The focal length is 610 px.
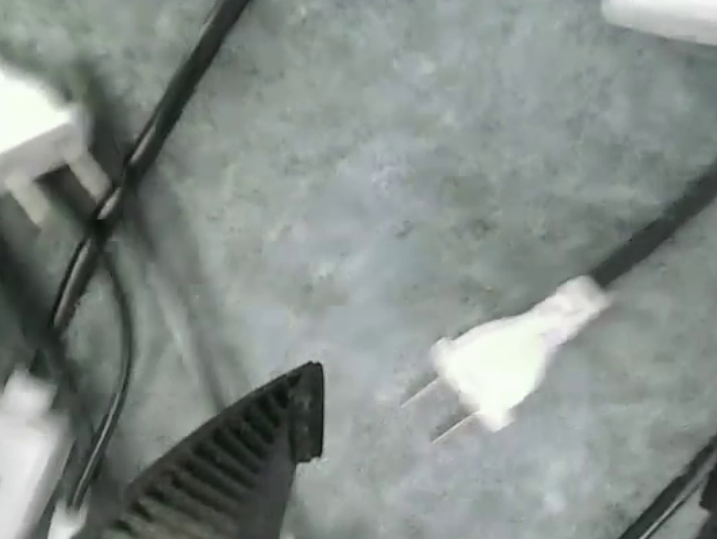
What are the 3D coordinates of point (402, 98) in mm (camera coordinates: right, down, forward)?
(10, -41, 146)

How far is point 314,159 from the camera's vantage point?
0.488ft

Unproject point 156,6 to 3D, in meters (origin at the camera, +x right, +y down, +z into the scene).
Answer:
(-0.047, -0.061, 0.145)

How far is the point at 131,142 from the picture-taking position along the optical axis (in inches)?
5.78

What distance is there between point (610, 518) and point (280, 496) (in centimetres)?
10.2

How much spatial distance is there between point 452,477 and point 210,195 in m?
0.096

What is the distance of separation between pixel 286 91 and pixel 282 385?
71 millimetres

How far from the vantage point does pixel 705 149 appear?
0.146 metres

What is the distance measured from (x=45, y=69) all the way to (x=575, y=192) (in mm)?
130

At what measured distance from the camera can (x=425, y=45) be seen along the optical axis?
144 millimetres

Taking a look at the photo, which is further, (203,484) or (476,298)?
(476,298)

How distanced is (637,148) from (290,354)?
0.099m

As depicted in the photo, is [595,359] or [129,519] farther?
[595,359]

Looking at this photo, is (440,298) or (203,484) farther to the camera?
(440,298)

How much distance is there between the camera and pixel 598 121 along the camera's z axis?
0.145 m

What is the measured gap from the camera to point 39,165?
0.445 feet

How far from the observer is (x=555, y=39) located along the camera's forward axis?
0.469 ft

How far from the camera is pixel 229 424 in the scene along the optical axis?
10.4 centimetres

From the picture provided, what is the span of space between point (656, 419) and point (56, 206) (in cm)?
16.1

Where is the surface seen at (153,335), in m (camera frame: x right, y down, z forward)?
(-0.053, 0.017, 0.157)

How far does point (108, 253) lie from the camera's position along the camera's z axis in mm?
153
